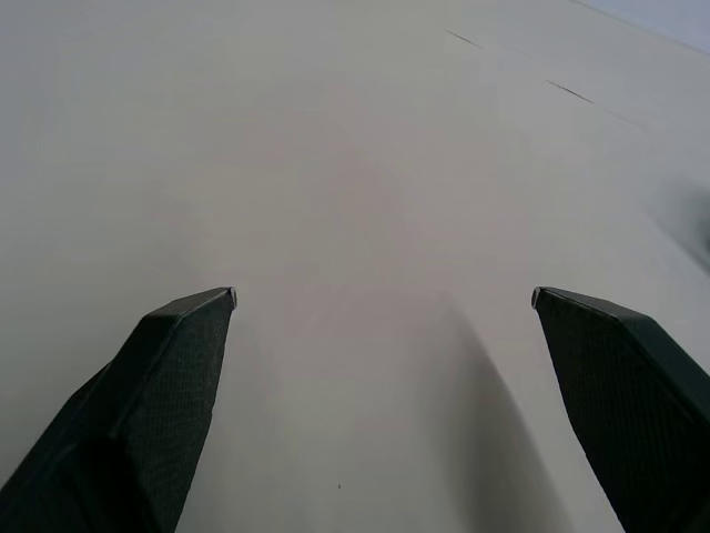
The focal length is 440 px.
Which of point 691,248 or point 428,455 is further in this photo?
point 691,248

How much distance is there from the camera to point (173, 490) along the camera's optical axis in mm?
67

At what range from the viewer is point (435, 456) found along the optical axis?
0.305 feet

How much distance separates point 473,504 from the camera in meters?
0.087

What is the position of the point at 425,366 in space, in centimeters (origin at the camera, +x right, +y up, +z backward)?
(1.9, -2.5, -10.8)

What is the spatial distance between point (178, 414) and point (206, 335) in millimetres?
17

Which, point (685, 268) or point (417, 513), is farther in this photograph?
point (685, 268)

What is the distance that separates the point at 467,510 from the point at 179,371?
6.2 cm

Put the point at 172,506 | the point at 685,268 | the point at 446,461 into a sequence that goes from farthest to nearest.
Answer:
the point at 685,268, the point at 446,461, the point at 172,506

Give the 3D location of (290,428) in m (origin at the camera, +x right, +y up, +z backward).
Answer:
(-0.013, -0.034, -0.093)

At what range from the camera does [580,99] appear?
242mm

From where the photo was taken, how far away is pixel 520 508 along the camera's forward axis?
0.088 metres

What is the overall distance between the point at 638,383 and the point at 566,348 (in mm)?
21

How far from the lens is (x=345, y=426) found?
0.095 meters

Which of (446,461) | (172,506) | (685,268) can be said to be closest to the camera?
(172,506)

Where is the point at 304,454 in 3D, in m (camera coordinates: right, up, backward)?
(-0.009, -0.039, -0.090)

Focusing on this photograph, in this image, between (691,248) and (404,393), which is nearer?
(404,393)

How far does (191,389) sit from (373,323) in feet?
0.172

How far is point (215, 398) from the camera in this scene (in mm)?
93

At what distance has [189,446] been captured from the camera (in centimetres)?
7.4

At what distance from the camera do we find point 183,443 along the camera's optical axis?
0.233 feet

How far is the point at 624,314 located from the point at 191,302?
7.5 centimetres
